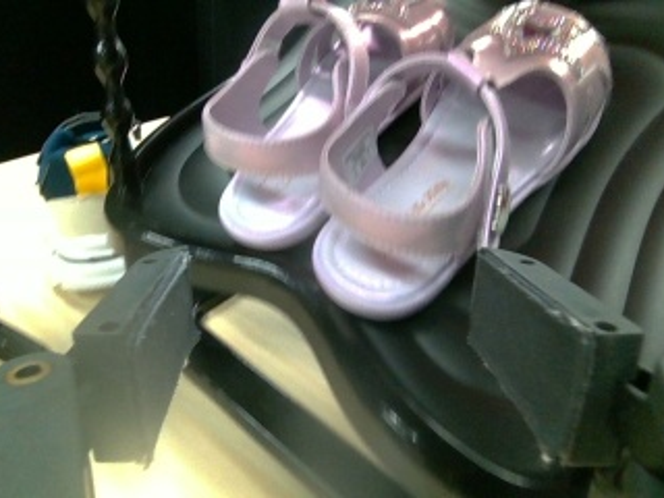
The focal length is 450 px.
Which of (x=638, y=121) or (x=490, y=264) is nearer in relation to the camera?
(x=490, y=264)

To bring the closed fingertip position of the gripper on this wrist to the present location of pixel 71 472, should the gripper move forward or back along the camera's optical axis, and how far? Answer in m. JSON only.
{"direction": "back", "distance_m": 0.066}

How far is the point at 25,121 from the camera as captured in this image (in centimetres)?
108.2

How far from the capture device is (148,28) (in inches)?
51.57

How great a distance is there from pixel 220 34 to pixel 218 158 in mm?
1429

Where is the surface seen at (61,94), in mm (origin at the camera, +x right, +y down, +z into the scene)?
(-714, -408, 1120)

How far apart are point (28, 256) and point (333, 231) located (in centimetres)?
29.1

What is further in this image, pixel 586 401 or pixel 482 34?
pixel 482 34

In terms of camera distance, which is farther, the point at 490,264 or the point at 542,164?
the point at 542,164

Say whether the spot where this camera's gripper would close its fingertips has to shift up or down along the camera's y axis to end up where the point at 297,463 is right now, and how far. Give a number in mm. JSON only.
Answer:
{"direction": "down", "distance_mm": 102}

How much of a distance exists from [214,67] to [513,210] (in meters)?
1.49

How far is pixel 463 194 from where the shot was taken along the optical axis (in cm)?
18.9

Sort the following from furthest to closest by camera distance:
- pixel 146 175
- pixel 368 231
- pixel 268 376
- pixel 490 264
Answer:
pixel 268 376 > pixel 146 175 > pixel 368 231 > pixel 490 264

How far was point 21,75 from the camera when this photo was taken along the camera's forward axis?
1.03 metres

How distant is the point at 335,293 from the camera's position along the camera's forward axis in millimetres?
172

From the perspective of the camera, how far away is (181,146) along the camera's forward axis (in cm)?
26.5

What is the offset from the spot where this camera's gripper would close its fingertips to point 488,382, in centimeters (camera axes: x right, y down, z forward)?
(5.7, 4.0, 5.4)

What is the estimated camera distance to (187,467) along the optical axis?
0.749ft

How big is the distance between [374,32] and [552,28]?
7.8 cm

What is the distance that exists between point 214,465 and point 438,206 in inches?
6.84

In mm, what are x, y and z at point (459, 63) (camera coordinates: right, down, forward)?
(46, -67, 168)

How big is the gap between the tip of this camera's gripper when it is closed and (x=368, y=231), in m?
0.04

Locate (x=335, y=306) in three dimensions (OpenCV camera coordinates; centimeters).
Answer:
(0.1, 2.2, 17.5)

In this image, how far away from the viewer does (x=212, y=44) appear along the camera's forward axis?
4.716 ft

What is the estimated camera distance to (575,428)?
7.5 cm

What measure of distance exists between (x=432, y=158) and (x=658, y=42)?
14.8 centimetres

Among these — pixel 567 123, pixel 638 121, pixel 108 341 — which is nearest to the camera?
pixel 108 341
